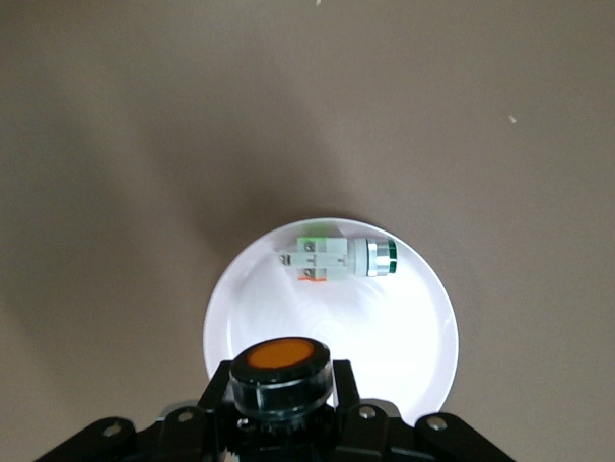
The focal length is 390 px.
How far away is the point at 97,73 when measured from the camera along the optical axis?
307 mm

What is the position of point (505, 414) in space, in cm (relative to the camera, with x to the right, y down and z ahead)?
(15.1, 14.0, 29.3)

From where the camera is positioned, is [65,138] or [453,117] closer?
[453,117]

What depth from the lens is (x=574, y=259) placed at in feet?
0.937

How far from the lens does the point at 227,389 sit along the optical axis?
13.7cm

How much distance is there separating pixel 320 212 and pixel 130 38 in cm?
19.9

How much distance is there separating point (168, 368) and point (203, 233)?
0.367 ft

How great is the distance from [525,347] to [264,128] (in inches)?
10.12

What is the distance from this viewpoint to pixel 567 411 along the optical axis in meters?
0.290

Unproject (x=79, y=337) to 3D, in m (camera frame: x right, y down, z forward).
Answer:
(-0.184, 0.086, 0.316)

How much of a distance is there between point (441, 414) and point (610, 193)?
26.4 cm

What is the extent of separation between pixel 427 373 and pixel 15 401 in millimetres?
334

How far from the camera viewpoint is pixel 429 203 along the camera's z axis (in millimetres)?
292

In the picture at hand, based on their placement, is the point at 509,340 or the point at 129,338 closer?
the point at 509,340

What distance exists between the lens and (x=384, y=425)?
0.358 feet

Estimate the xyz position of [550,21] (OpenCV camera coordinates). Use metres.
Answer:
(0.175, -0.151, 0.281)

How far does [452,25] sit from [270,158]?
0.165 metres

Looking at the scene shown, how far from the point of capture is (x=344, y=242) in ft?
0.863

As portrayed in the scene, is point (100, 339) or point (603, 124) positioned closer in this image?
point (603, 124)

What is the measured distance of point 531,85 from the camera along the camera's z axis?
0.930 ft

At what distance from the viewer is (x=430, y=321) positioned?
28.7 cm
